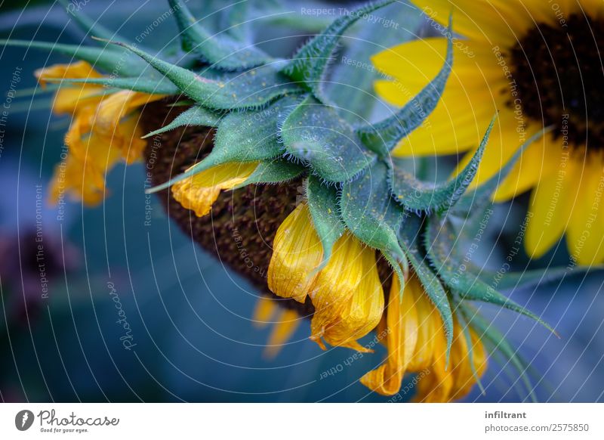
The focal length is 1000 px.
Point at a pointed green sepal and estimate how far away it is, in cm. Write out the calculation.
Position in the image: (226, 87)
Edge pixels: (115, 43), (298, 91)
Span in the image = √((298 − 115)² + (91 − 43)²) = 189 px
Actual span ≈ 5.8 cm
Depth = focal length × actual span / span in the image = 1000 × 5.8 / 189 = 30.7 cm
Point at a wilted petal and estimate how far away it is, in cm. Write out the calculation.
Position in the image: (397, 339)
Edge pixels: (383, 393), (414, 277)
Span in the image = √((414 − 383)² + (393 − 277)²) = 120 px
Actual span ≈ 3.9 cm
Depth = focal length × actual span / span in the image = 1000 × 3.9 / 120 = 32.5 cm
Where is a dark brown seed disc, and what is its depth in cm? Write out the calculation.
Position in the image: (231, 210)
Edge pixels: (140, 122), (312, 308)
Span in the image = √((312 − 140)² + (308 − 122)²) = 253 px
Actual span ≈ 8.2 cm
Depth = focal length × actual span / span in the image = 1000 × 8.2 / 253 = 32.4 cm
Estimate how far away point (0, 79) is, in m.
0.397
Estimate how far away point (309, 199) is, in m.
0.296
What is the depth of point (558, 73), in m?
0.359
